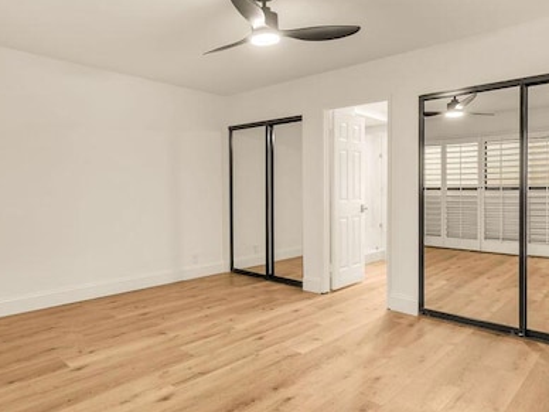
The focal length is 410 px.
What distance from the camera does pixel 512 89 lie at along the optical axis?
3731mm

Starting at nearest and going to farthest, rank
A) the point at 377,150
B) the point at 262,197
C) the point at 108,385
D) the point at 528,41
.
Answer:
the point at 108,385 → the point at 528,41 → the point at 262,197 → the point at 377,150

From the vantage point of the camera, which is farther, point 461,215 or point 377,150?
point 377,150

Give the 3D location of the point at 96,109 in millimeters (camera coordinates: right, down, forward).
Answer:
(-2065, -1116, 4528)

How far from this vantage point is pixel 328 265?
5.07 meters

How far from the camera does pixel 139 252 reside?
197 inches

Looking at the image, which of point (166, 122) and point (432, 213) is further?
point (166, 122)

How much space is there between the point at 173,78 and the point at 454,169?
11.0ft

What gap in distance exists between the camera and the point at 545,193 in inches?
144

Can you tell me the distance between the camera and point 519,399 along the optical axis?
265cm

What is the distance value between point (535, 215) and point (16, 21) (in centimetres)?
464

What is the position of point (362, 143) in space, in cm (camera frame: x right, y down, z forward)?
(116, -85, 568)

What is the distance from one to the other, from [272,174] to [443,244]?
2.33m

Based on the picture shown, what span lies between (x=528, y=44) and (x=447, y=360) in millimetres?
2637

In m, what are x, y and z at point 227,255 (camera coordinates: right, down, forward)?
(-0.74, 0.73, 6.12)

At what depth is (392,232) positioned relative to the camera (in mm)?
4389

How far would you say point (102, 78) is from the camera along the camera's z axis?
4.56 m

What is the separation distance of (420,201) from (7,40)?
13.9 feet

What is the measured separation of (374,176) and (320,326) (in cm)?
372

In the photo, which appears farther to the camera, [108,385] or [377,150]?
[377,150]

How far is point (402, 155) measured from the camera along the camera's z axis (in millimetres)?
4301

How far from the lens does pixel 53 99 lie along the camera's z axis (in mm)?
4147

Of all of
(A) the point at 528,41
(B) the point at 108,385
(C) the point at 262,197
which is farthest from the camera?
(C) the point at 262,197
